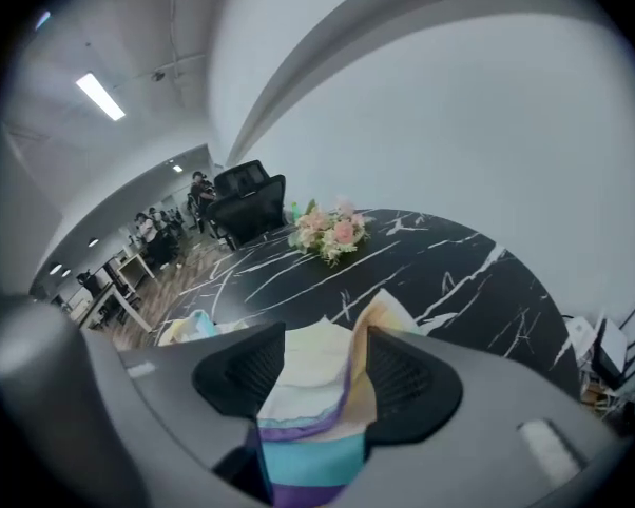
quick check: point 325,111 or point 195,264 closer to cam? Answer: point 325,111
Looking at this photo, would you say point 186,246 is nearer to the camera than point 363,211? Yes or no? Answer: No.
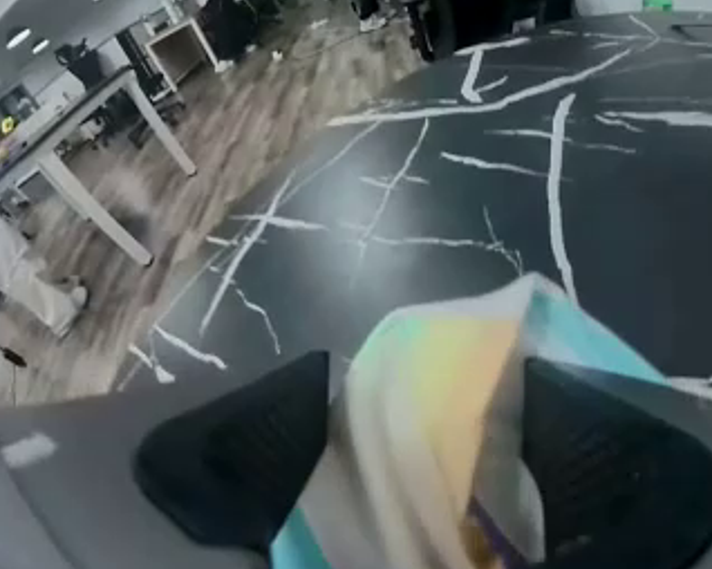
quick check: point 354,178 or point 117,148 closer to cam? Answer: point 354,178
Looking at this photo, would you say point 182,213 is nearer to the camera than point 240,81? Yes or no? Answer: Yes.
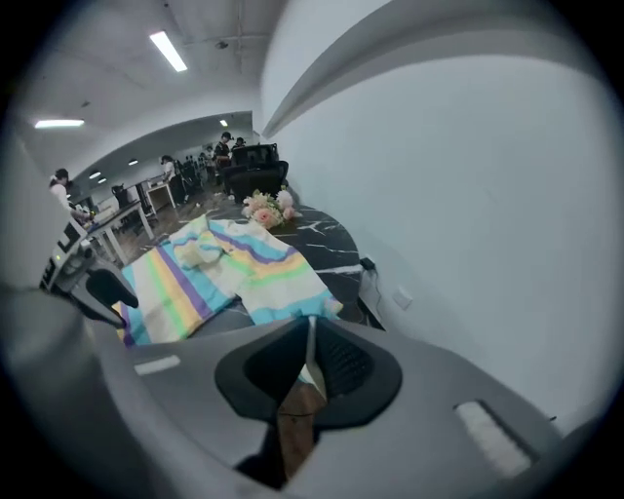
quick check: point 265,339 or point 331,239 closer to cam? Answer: point 265,339
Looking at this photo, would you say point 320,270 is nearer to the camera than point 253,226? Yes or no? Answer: Yes.
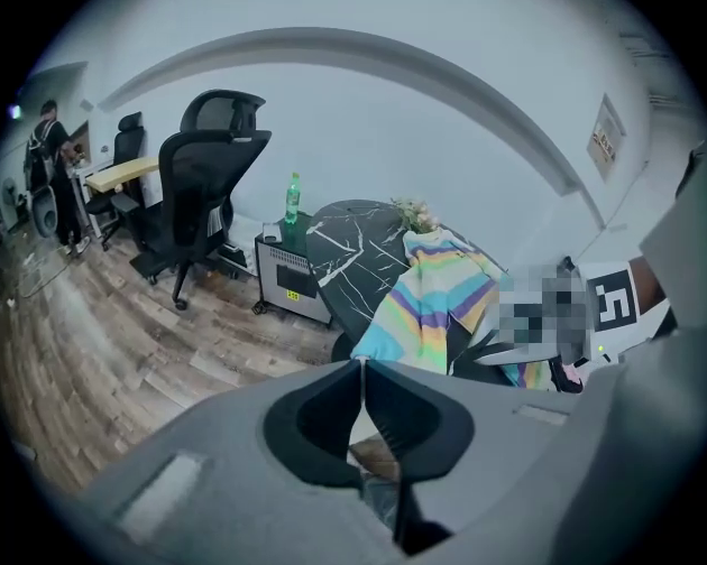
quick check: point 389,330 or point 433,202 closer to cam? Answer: point 389,330
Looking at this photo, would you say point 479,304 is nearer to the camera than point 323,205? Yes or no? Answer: Yes.
